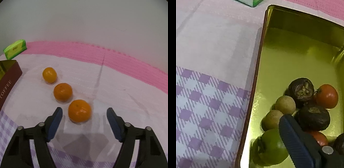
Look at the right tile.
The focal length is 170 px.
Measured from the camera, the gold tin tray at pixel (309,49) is 27 cm away.
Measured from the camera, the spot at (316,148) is 8 cm away.
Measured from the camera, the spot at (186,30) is 24 cm away.
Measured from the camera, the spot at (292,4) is 34 cm away.
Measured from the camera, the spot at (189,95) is 19 cm away.
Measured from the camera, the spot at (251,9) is 30 cm away.
